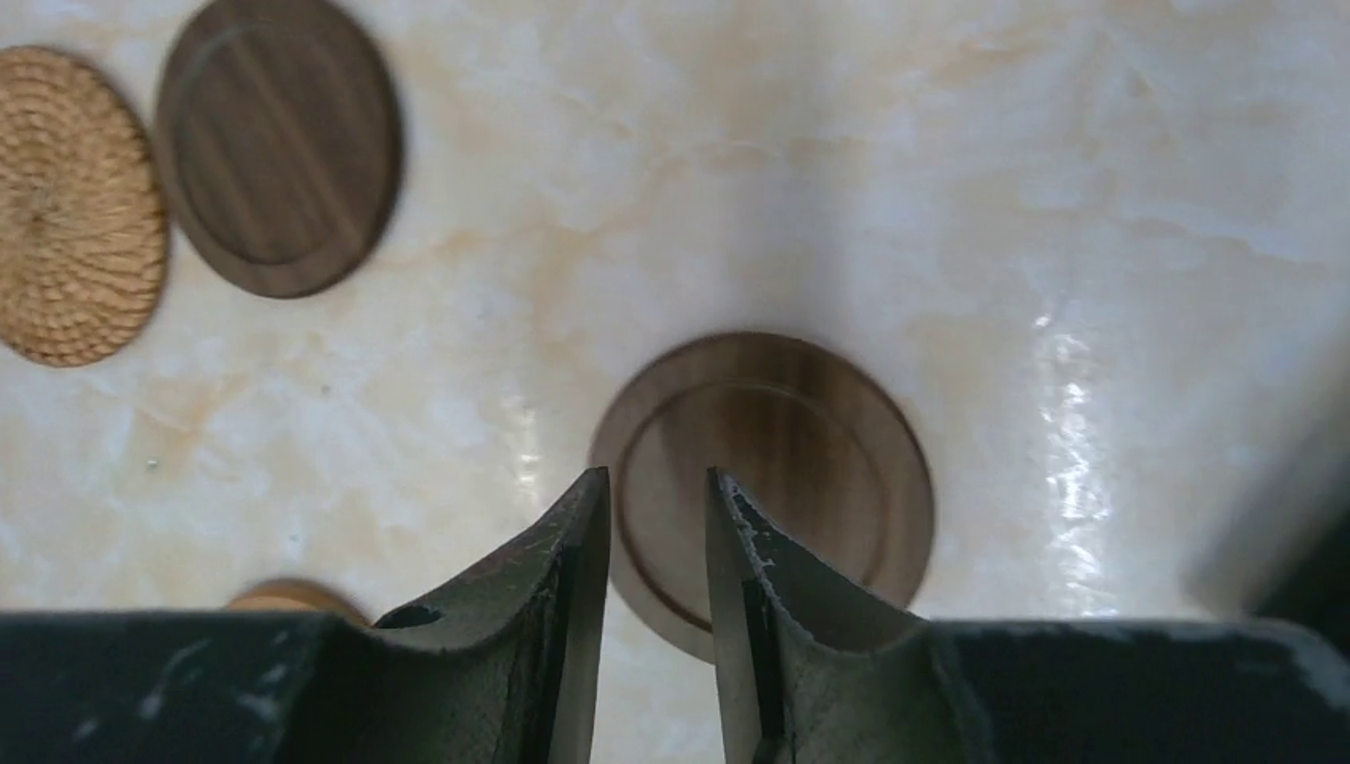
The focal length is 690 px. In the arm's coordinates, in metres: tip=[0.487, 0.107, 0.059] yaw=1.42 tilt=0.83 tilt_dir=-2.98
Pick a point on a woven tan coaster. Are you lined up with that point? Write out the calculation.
Woven tan coaster: pixel (81, 210)
Spot straight below the gripper: (697, 455)
Gap right in the picture ≈ -0.214 m
Gap up in the picture ≈ 0.072 m
Picture right, in the arm's axes = (cos(yaw), sin(yaw)) = (cos(1.42), sin(1.42)) = (0.150, 0.989)
Picture up, in the arm's axes = (-sin(yaw), cos(yaw)) = (-0.989, 0.150)
Move = gap right × picture right + gap up × picture up = -0.214 × (0.150, 0.989) + 0.072 × (-0.989, 0.150) = (-0.103, -0.201) m
Goal = tip + move = (0.487, 0.107) + (-0.103, -0.201) = (0.384, -0.094) m
Distance to move = √((-0.103)² + (-0.201)²) = 0.226 m
Lined up (within 0.02 m)? 0.226 ≥ 0.02, so no
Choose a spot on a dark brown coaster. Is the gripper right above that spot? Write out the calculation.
Dark brown coaster: pixel (279, 158)
Spot straight below the gripper: (697, 455)
Gap right in the picture ≈ -0.127 m
Gap up in the picture ≈ 0.083 m
Picture right, in the arm's axes = (cos(yaw), sin(yaw)) = (cos(1.42), sin(1.42)) = (0.150, 0.989)
Picture up, in the arm's axes = (-sin(yaw), cos(yaw)) = (-0.989, 0.150)
Move = gap right × picture right + gap up × picture up = -0.127 × (0.150, 0.989) + 0.083 × (-0.989, 0.150) = (-0.101, -0.113) m
Goal = tip + move = (0.487, 0.107) + (-0.101, -0.113) = (0.386, -0.006) m
Distance to move = √((-0.101)² + (-0.113)²) = 0.152 m
Lined up (within 0.02 m)? 0.152 ≥ 0.02, so no
